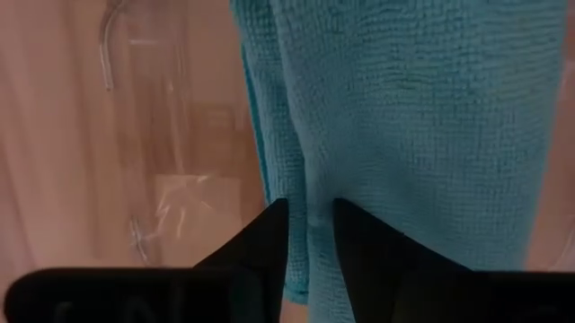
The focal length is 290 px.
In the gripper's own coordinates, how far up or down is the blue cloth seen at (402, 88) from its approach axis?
In the wrist camera image, the vertical offset of the blue cloth seen at (402, 88) from the gripper's pointing line is 4.6 cm up.
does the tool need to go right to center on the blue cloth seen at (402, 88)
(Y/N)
Y
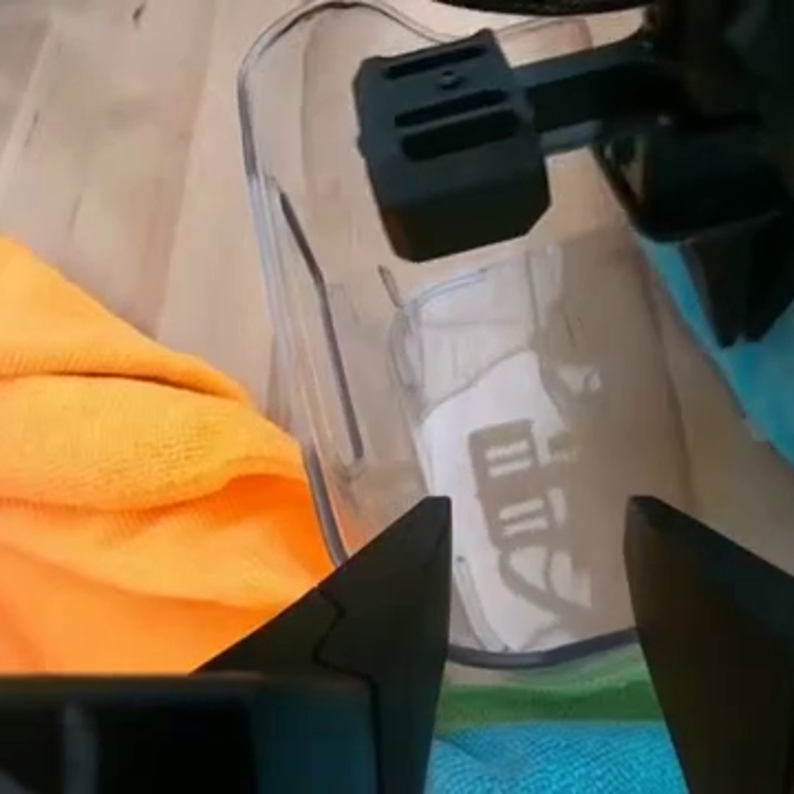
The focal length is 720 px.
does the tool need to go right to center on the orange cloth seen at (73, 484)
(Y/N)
N
